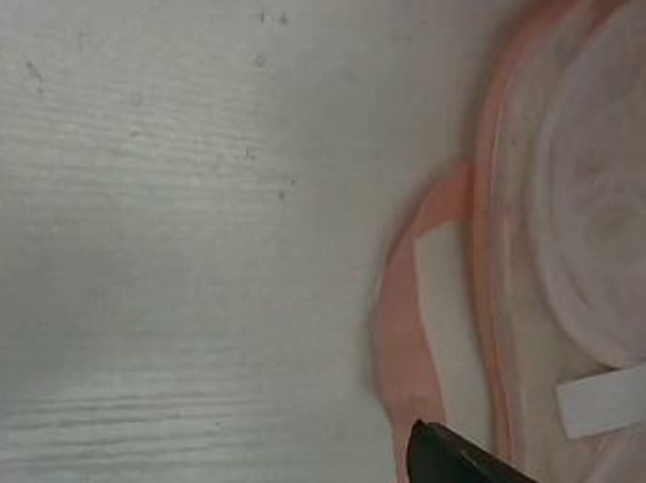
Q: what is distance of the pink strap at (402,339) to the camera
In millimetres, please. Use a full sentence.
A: The pink strap at (402,339) lies at roughly 279 mm from the camera.
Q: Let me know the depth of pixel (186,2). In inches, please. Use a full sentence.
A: From the viewpoint of this photo, pixel (186,2) is 9.2 in away.
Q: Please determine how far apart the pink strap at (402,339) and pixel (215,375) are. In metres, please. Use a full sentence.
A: From the pink strap at (402,339) to pixel (215,375) it is 0.075 m.
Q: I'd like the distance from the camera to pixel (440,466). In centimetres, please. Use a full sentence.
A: Pixel (440,466) lies at roughly 12.6 cm from the camera.
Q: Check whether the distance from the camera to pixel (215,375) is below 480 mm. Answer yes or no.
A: yes
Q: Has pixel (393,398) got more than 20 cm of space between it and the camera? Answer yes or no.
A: yes
